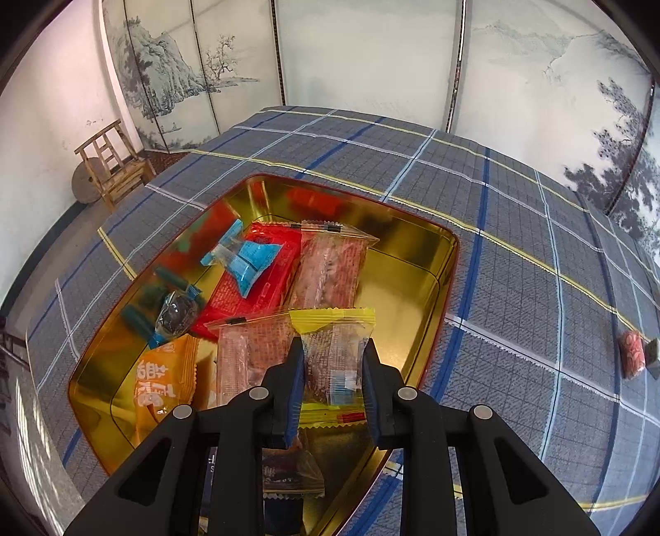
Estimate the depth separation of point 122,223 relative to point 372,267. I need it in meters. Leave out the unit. 0.064
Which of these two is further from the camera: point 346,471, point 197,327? point 197,327
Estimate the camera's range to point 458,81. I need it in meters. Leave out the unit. 0.385
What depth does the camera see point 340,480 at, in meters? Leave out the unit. 0.110
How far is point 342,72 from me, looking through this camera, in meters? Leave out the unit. 0.500
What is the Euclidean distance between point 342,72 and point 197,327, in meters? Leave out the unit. 0.680
